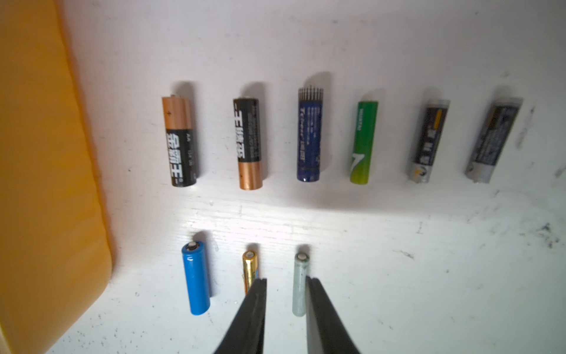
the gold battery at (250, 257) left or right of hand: left
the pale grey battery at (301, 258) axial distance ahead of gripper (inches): 1.3
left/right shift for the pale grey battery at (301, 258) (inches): right: 0.5
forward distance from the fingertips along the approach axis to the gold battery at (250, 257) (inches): 1.3
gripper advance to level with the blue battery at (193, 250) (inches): 1.4
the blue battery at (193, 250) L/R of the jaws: left
